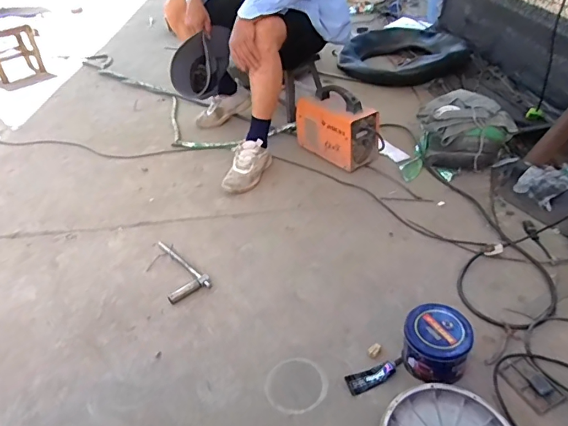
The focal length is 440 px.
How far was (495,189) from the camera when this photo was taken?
126.2cm

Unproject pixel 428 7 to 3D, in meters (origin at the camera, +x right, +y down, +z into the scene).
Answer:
(0.735, -1.040, 2.204)

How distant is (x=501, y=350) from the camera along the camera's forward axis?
2.860 ft

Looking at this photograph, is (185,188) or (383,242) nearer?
(383,242)

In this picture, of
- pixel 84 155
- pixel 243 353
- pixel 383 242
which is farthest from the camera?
pixel 84 155

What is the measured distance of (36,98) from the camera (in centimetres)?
200.1

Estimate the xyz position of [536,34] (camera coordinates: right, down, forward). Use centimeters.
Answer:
(90.2, -63.9, 154.8)

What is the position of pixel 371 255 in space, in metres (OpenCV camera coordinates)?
(0.222, 0.107, 1.116)

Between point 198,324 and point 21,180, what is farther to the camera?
point 21,180

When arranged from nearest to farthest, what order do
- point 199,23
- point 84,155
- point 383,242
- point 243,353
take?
point 243,353 → point 383,242 → point 199,23 → point 84,155

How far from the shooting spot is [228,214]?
1317 millimetres

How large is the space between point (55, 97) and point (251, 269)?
1.446 metres

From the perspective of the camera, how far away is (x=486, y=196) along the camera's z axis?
123.0cm

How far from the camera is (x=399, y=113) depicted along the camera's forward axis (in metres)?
1.709

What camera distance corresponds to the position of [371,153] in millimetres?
1445

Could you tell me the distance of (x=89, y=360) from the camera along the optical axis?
941mm

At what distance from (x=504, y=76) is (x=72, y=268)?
159.1 cm

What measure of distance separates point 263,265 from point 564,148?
896 millimetres

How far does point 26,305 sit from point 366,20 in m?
2.180

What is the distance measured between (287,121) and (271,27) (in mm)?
467

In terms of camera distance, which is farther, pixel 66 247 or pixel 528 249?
pixel 66 247

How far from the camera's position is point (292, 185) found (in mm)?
1388

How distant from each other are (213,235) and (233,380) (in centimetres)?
44.4
